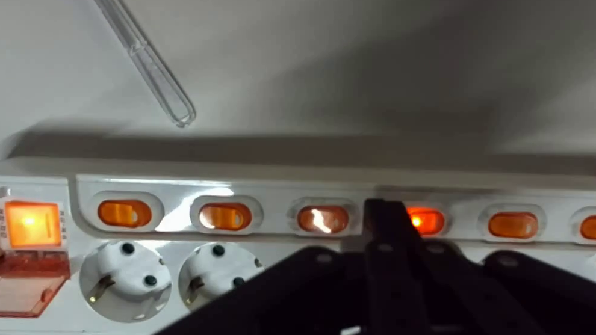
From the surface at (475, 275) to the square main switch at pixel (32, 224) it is 175 mm.
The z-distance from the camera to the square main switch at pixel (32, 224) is 188 mm.
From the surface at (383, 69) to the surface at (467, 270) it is 121 mm.
